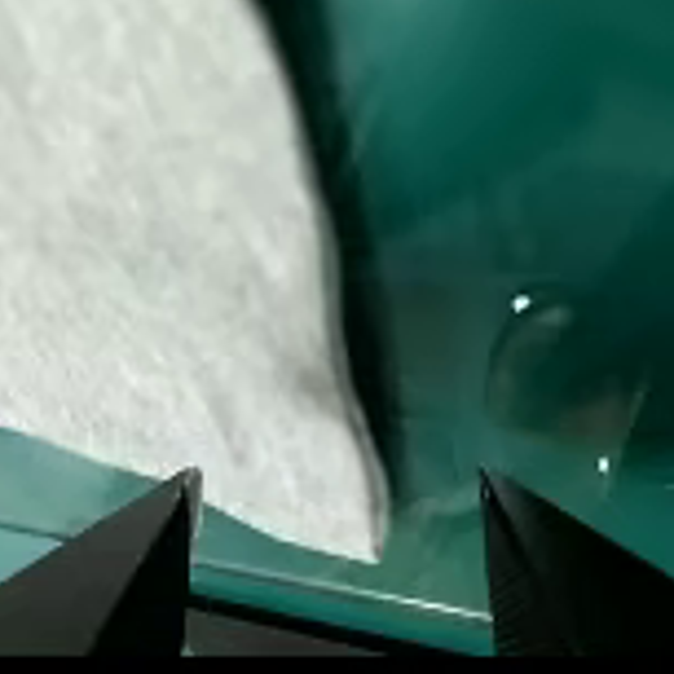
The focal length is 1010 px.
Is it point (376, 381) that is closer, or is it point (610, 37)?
point (610, 37)

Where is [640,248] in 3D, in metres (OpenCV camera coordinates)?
(0.038, -0.011, 0.128)

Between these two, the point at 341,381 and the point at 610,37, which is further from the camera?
the point at 341,381

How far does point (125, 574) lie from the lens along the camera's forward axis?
0.407ft

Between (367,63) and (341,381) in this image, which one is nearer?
(367,63)

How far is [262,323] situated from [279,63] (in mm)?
50

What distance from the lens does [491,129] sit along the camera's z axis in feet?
0.402

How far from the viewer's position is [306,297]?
0.155 m

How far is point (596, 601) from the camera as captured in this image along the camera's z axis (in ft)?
0.412

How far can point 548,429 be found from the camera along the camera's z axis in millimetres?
159

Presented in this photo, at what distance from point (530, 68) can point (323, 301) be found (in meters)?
0.052

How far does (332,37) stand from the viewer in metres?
0.120

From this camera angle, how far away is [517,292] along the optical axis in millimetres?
140

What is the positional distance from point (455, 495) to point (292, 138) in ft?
0.256

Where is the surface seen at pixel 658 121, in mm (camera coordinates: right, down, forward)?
(36, -24, 115)

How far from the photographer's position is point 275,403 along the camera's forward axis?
0.178 m

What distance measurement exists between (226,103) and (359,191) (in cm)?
2.1

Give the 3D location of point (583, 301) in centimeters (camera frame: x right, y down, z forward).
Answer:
(3.3, -0.5, 13.8)

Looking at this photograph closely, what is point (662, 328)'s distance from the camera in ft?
0.448

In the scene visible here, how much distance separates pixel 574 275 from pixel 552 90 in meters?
0.028

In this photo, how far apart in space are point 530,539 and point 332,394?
0.041 metres
